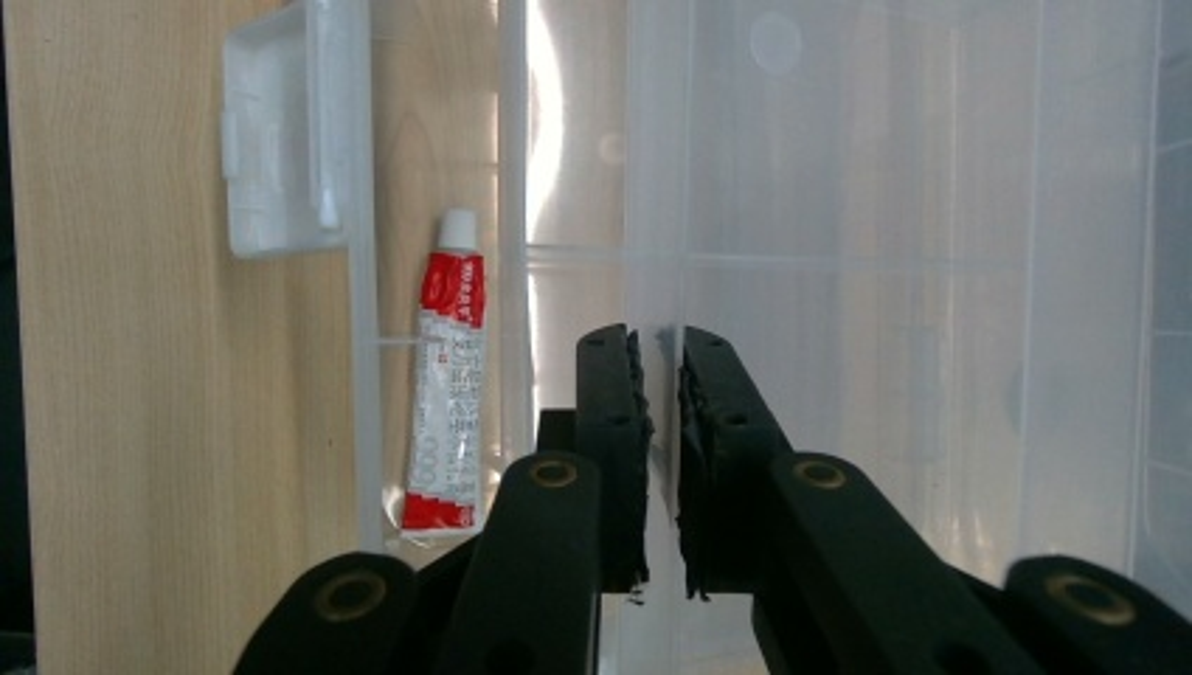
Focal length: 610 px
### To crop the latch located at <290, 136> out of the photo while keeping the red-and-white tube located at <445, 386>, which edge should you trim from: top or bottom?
top

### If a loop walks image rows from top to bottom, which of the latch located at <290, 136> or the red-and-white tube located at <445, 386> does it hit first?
the latch

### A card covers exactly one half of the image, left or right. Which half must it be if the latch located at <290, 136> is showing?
right

